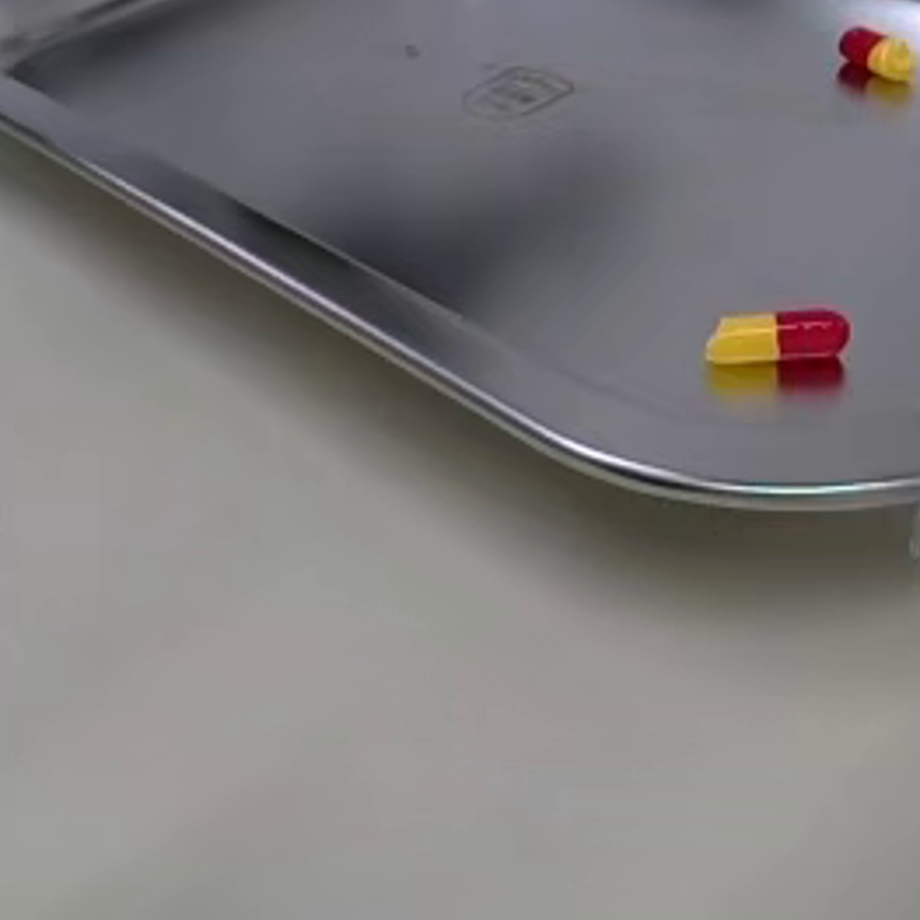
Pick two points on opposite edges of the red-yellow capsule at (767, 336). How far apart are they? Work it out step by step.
Real size ≈ 2.1 cm
Endpoints: (707, 340), (846, 332)
Apparent size = √((846 - 707)² + (340 - 332)²) = 139 px
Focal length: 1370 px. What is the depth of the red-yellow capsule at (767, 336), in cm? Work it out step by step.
Distance from the camera = focal length · real size / apparent size = 1370 · 2.1 / 139 = 20.7 cm
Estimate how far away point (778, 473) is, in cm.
16.3
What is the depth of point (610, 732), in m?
0.161
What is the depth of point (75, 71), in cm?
35.5
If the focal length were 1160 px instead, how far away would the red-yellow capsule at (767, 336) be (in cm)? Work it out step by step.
Distance from the camera = focal length · real size / apparent size = 1160 · 2.1 / 139 = 17.5 cm
